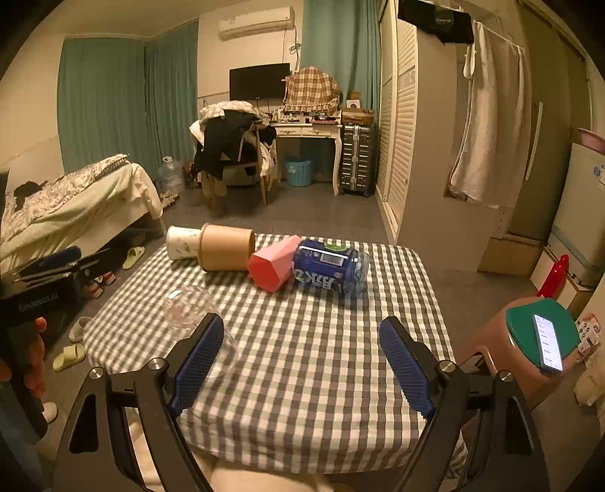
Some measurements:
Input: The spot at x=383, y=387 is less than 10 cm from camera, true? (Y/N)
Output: N
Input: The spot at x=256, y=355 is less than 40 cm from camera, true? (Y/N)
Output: Y
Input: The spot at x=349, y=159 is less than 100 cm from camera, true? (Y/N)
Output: N
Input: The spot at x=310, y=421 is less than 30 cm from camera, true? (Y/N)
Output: Y
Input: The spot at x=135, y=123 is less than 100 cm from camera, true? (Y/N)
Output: N
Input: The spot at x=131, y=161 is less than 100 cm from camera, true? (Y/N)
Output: N
